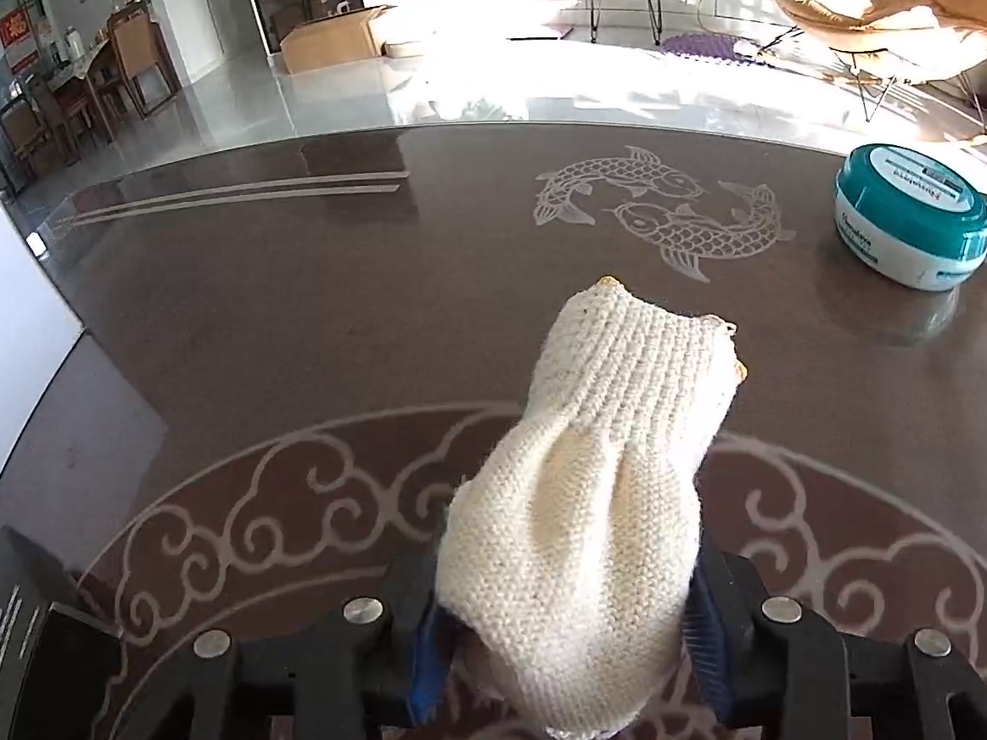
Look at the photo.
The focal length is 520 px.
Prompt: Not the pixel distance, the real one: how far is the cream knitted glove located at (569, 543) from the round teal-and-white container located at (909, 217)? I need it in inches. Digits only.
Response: 6.7

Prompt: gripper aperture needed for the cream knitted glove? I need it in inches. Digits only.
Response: 1.6

